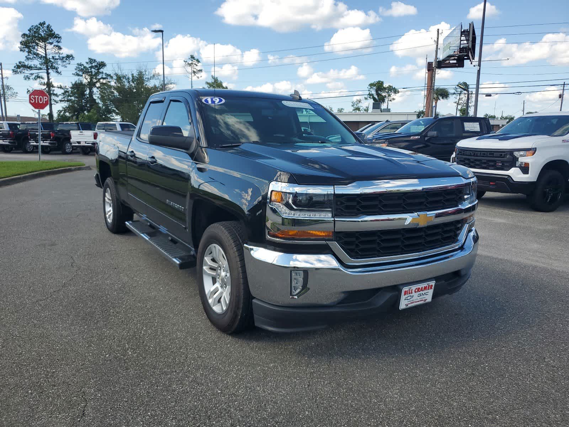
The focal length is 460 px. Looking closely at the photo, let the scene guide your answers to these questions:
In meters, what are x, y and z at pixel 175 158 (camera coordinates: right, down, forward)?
(-1.02, -0.51, 4.23)

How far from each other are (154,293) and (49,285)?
1099 mm

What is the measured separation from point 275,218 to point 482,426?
163 centimetres

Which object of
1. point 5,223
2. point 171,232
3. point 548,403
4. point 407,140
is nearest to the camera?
point 548,403

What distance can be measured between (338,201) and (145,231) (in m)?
3.08

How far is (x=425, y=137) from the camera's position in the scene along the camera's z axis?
1334 centimetres

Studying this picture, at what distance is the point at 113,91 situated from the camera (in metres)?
58.4

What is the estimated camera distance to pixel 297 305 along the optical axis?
2.90 m

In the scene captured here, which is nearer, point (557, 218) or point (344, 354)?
point (344, 354)

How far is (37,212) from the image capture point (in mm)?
8172

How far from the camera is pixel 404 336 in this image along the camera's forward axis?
11.4 feet

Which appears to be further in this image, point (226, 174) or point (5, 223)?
point (5, 223)

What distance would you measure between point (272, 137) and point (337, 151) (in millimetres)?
786

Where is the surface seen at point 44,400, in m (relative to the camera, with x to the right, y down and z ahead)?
(-1.39, 1.08, 2.64)

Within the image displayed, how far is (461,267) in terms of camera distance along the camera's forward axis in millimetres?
3420

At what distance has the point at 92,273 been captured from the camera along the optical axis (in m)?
4.91

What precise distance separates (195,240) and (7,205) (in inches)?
263

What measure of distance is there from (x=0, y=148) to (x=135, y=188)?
30419 mm

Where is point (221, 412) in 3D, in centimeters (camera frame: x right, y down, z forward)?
(-36, 112, 256)

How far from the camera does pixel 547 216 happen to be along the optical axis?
8.38 meters

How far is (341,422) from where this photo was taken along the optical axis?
248cm

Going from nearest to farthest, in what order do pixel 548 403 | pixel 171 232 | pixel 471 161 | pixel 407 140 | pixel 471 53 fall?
pixel 548 403
pixel 171 232
pixel 471 161
pixel 407 140
pixel 471 53

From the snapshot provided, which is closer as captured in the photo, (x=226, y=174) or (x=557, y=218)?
(x=226, y=174)
